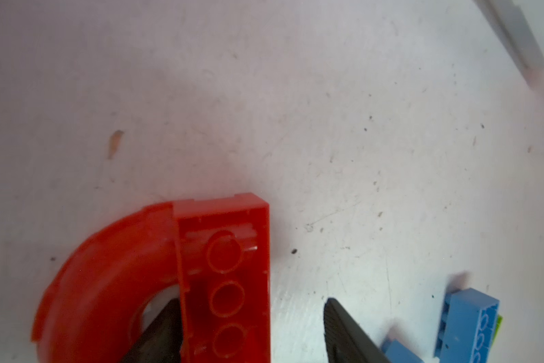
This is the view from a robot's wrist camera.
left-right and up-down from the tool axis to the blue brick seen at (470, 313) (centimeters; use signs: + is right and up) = 17, -8
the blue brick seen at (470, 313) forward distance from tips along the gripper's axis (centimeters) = 5
